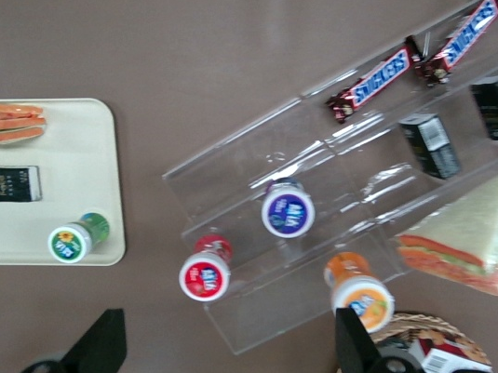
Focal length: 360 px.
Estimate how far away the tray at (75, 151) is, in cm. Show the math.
Real size ≈ 26.8 cm
Edges: (39, 99), (39, 264)
Apparent size = 264 - 99 = 165 px
Depth = focal length × real size / apparent size = 360 × 26.8 / 165 = 58.5 cm
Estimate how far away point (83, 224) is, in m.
0.52
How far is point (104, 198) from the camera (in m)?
0.57
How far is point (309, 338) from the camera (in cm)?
60.8
